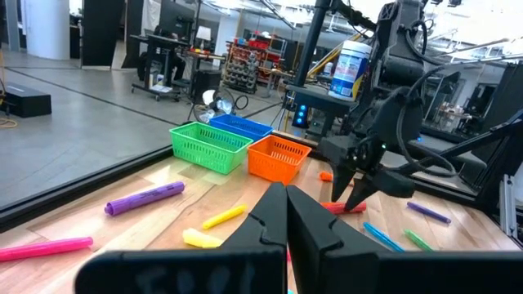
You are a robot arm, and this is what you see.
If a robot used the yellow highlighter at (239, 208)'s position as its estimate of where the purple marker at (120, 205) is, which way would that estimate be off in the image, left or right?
Right
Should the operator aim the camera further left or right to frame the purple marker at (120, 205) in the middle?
Left
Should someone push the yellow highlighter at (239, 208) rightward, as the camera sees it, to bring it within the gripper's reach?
Yes
